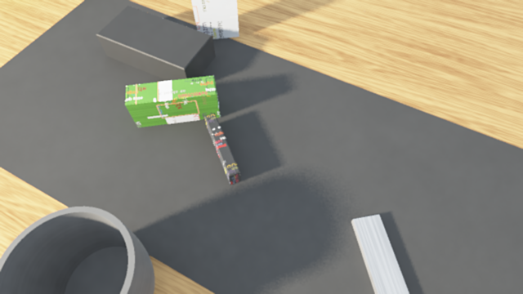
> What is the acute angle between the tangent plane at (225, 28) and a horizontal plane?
90 deg
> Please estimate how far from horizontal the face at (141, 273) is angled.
89 deg
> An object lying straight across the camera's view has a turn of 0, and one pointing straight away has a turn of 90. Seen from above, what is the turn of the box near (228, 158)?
67 deg
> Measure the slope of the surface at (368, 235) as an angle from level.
0 deg
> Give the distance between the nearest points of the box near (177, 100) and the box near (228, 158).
7 millimetres
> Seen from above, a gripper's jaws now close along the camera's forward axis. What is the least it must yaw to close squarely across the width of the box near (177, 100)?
9 deg
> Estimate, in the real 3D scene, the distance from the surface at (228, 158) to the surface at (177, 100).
64 millimetres
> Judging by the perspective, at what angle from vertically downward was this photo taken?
30 deg
